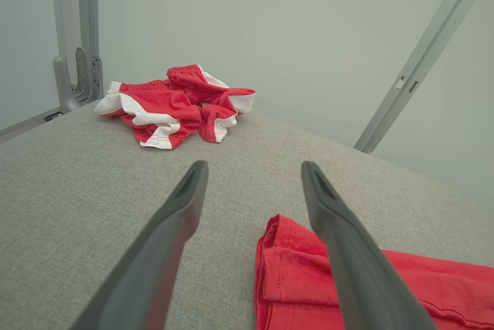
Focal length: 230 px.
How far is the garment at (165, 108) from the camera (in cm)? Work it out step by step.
Actual span ≈ 21.1 cm
Edges: (106, 117), (254, 97)
Span in the image = √((254 - 106)² + (117 - 97)²) = 149 px
Depth = focal length · actual span / span in the image = 230 · 21.1 / 149 = 32.6 cm
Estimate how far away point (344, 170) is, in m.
0.370
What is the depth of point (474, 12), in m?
0.546
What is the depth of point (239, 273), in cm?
19.5
